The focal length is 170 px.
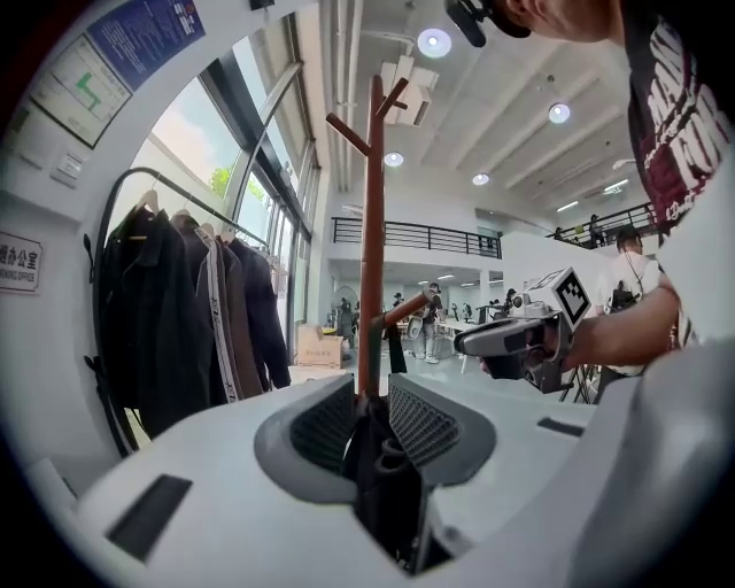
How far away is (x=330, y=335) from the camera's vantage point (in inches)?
119.50

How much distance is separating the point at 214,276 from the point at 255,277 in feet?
0.899

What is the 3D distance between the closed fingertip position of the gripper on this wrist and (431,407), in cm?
4.8

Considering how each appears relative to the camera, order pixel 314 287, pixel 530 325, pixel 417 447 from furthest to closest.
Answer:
pixel 314 287 > pixel 530 325 > pixel 417 447

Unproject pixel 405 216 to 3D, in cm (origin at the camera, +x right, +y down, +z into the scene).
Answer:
(113.8, -236.1, 509.3)

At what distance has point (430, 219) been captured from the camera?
16.937ft

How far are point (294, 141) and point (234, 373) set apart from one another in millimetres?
3567

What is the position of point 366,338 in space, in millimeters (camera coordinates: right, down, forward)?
(-3, 62, 228)

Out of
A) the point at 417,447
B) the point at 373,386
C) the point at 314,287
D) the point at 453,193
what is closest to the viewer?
the point at 417,447

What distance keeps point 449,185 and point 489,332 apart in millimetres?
6762

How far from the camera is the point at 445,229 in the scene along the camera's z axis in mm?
5175

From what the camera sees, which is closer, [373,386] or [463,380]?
[373,386]

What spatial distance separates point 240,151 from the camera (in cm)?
105.3

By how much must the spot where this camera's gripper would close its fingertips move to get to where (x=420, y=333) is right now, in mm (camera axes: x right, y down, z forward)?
(1127, 865, 3574)

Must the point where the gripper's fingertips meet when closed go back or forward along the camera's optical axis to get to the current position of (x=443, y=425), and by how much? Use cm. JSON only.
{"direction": "back", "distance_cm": 5.2}

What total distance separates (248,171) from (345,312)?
2.995m

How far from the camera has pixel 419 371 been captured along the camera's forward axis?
2.777 meters

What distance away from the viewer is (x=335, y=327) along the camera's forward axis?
3671mm

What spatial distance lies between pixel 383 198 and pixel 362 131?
5.126 meters

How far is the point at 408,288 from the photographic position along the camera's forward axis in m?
5.854

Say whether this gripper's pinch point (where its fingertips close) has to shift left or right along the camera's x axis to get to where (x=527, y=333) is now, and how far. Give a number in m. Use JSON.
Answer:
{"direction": "right", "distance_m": 0.180}

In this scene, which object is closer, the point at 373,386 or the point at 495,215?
the point at 373,386

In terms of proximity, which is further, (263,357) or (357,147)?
(263,357)

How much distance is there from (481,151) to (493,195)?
1963 mm

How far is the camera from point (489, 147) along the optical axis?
3.703 metres

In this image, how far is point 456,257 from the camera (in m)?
5.287

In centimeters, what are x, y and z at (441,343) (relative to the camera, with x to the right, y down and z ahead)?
(172.4, 124.4, 388.3)
